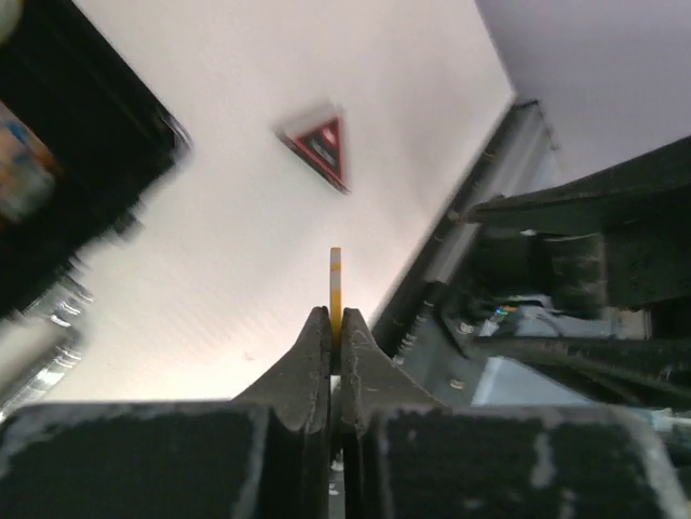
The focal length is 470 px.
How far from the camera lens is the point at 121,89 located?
22.8 cm

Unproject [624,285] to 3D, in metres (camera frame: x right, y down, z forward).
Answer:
(0.132, 0.013, 0.218)

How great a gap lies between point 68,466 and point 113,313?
23.8 centimetres

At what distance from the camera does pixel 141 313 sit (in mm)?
255

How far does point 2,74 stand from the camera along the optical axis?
21.1 centimetres

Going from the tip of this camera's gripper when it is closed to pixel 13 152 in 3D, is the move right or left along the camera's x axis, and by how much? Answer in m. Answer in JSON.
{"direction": "left", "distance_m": 0.130}

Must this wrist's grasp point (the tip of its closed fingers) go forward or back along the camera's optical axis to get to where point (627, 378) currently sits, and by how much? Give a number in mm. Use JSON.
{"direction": "forward", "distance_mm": 23}

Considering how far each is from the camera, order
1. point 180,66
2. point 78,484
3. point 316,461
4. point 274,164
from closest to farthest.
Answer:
point 78,484
point 316,461
point 180,66
point 274,164

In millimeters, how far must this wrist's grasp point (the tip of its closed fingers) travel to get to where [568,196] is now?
113

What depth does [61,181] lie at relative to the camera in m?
0.213

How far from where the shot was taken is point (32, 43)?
0.713 ft

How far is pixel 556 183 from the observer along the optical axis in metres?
0.690

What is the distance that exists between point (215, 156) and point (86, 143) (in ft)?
0.272

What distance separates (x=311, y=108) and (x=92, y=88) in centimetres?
16.8

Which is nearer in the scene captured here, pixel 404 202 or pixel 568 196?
pixel 568 196

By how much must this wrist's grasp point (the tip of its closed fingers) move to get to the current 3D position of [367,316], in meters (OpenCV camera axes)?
(0.021, 0.028, 0.230)

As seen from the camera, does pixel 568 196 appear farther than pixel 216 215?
No

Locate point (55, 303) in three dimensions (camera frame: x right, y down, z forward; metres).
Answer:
(-0.124, 0.019, 0.196)

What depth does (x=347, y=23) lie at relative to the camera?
0.398 m

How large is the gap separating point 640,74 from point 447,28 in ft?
0.886

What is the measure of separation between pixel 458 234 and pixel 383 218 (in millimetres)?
108

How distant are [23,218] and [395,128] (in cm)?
31.5

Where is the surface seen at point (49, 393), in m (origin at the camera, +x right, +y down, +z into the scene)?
(-0.141, 0.064, 0.218)

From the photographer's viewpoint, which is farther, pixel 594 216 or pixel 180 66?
pixel 180 66

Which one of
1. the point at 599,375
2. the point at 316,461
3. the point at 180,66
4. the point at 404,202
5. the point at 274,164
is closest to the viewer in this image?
the point at 316,461

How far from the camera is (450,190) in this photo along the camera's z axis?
48.9 centimetres

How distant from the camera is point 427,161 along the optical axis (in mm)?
463
